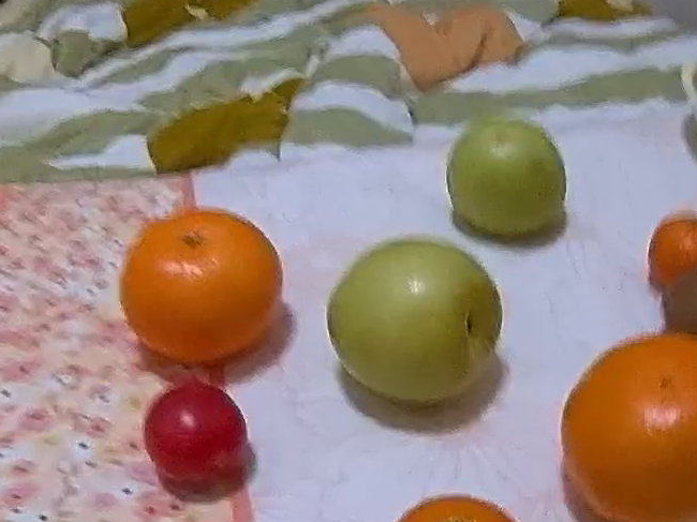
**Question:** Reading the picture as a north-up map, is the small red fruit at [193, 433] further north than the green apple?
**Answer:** no

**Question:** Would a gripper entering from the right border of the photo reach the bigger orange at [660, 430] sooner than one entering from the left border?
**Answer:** yes

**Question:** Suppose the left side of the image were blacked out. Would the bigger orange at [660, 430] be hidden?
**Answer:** no

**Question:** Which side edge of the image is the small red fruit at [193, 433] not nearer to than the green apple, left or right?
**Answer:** right

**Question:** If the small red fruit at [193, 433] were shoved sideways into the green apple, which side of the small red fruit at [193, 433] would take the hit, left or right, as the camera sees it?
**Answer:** right

